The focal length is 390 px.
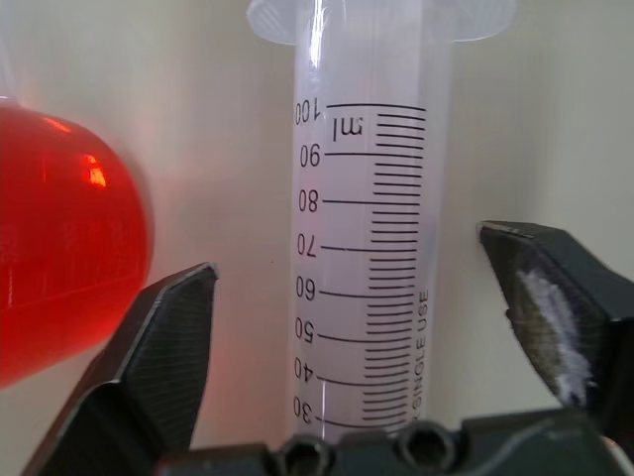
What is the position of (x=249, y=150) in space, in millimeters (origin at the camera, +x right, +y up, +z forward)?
(-18, 26, 116)

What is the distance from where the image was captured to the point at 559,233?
78 mm

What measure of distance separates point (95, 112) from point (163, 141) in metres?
0.026

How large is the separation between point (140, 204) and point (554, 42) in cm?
12.6

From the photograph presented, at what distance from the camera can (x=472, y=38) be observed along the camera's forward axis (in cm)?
9.1

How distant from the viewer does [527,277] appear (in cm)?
7.9

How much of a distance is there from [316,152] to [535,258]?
49mm

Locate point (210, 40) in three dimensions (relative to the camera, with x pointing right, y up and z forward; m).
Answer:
(-0.030, 0.058, 0.115)

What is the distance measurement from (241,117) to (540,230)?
8.4cm

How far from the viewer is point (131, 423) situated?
2.52 inches

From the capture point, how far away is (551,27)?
0.101 m

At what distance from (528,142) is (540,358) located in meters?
0.058

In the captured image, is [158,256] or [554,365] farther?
[158,256]

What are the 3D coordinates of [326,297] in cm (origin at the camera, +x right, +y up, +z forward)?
(0.3, -1.3, 8.6)

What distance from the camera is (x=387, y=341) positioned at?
85mm

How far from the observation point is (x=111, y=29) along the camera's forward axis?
122mm

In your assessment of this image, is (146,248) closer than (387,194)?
No

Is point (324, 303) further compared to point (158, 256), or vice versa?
point (158, 256)

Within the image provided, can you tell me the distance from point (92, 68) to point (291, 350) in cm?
10.8

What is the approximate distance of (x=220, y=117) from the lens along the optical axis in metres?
0.117

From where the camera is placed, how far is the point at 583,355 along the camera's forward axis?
0.065 metres
